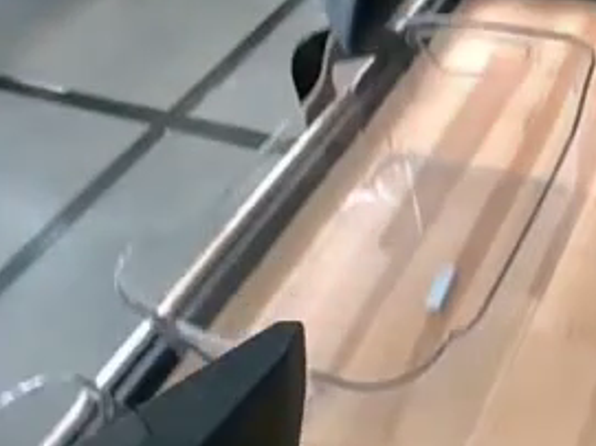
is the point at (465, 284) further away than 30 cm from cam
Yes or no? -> yes
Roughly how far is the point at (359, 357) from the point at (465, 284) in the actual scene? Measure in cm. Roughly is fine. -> Roughly 8 cm.
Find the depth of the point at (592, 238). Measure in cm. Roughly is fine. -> Its depth is about 42 cm.
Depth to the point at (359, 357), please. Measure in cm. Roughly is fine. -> Maybe 41 cm.
